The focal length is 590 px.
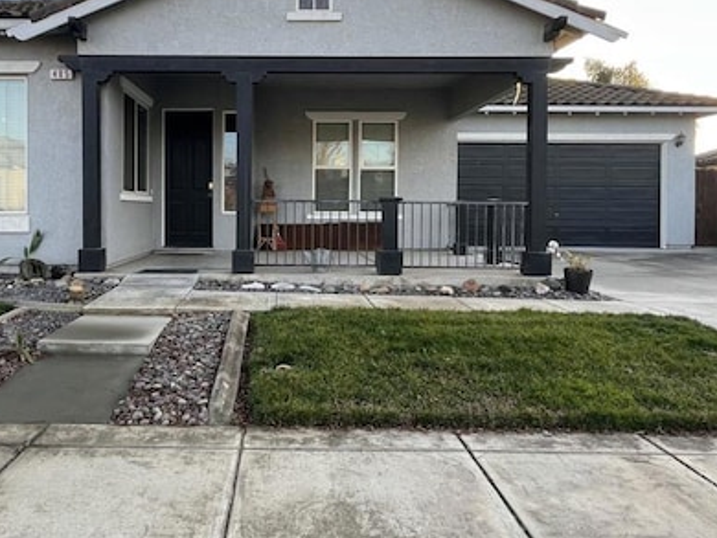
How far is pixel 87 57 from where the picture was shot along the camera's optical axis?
7.83 m

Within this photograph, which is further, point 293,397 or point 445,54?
point 445,54

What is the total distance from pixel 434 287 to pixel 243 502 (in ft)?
18.1

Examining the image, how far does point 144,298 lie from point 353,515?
15.3 ft

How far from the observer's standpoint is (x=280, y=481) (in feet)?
10.8

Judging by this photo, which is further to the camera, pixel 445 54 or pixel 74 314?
pixel 445 54

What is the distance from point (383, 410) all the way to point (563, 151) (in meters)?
12.4

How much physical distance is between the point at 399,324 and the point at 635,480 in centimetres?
269

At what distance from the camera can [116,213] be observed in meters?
8.77

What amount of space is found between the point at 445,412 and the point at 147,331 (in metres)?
3.04

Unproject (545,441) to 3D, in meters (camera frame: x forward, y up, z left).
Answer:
(4.13, -1.10, -1.18)

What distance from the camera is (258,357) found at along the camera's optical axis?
5021 millimetres

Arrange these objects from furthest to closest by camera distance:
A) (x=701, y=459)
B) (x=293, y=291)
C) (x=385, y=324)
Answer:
(x=293, y=291) > (x=385, y=324) > (x=701, y=459)

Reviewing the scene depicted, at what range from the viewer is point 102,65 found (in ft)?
25.8

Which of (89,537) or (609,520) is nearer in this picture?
(89,537)

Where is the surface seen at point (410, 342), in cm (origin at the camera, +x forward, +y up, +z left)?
(551, -65, -45)

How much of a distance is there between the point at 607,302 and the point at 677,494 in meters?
4.80

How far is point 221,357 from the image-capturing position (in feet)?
16.7

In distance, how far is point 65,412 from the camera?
4083mm

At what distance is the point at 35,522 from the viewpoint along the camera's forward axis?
2.72 meters

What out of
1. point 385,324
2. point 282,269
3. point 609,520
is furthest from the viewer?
point 282,269

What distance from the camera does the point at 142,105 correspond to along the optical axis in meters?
10.0

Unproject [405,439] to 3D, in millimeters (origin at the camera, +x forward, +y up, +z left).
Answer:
(3992, -1092, -280)
